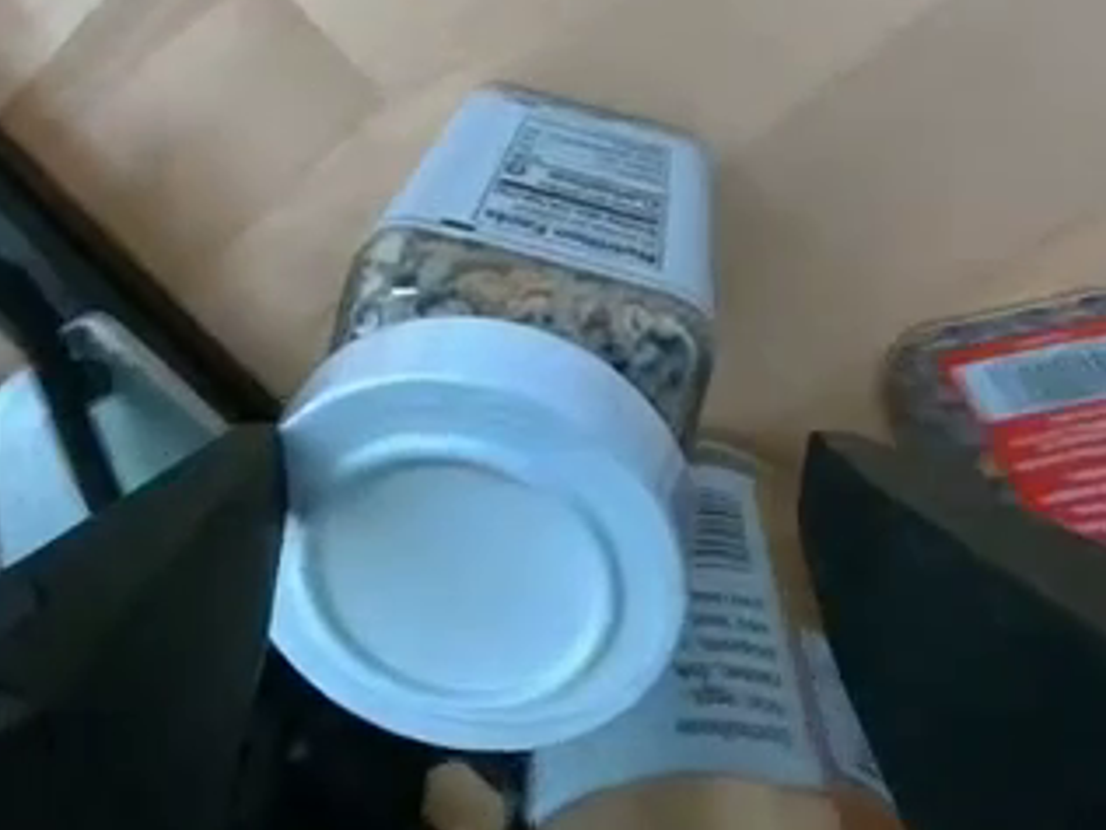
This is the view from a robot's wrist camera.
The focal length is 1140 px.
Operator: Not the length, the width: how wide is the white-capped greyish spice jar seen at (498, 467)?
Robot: roughly 3.8 cm
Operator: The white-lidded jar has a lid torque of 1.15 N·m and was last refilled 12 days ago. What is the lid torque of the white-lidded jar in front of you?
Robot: The lid torque of the white-lidded jar is 1.15 N·m.
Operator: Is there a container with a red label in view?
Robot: Yes, on the right side.
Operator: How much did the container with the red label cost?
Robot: I can't tell its price from the photo.
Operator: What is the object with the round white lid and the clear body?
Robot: It is a clear seasoning jar filled with a coarse, speckled mix.
